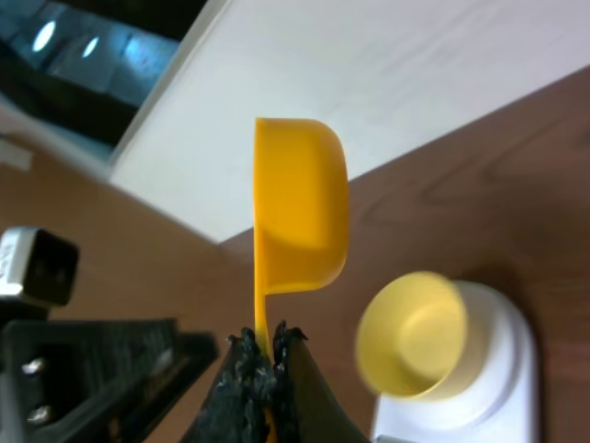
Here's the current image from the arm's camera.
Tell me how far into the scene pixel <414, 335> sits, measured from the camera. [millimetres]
It's roughly 432 millimetres from the lens.

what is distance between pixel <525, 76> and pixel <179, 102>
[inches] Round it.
Just about 20 inches.

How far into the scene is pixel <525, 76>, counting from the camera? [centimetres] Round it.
Roughly 52 centimetres.

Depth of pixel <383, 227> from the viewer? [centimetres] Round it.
About 63 centimetres from the camera.

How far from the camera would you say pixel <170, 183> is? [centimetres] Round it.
96 centimetres from the camera.

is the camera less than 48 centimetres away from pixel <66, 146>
no

